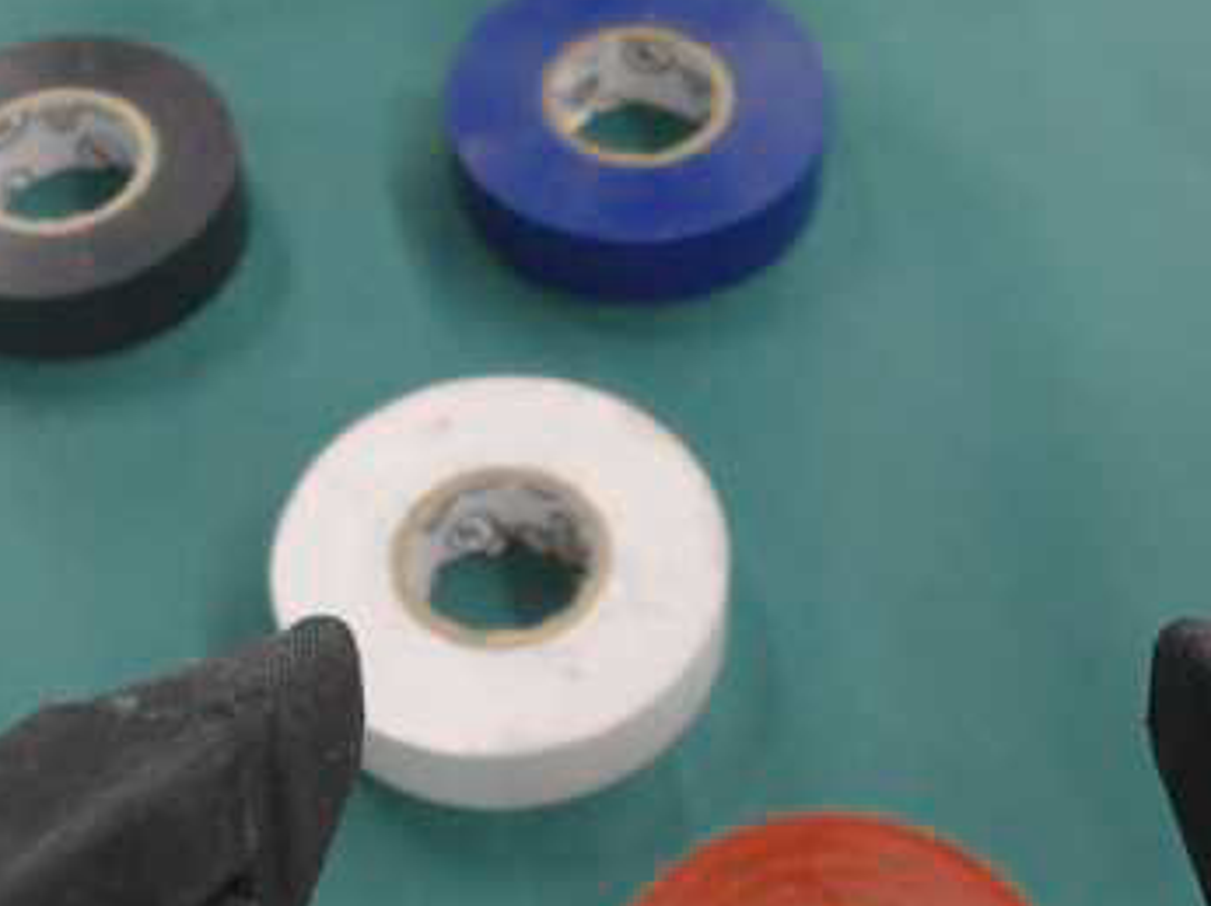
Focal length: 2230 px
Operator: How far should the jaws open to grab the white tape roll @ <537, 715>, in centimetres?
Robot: 7.6cm
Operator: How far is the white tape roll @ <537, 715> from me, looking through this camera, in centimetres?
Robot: 36.2cm
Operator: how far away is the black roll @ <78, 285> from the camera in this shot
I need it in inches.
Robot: 16.1in
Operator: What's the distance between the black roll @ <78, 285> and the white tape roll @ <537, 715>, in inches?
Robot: 4.9in
